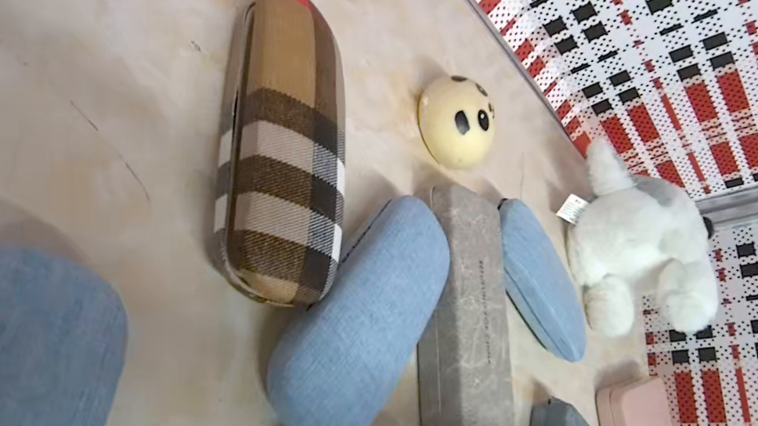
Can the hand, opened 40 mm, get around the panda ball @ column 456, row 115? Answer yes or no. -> No
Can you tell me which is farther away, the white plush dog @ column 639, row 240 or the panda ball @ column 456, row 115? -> The white plush dog
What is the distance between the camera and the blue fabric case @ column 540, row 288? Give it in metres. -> 0.434 m
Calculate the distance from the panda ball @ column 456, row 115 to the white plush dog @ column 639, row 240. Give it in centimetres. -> 26.8 cm
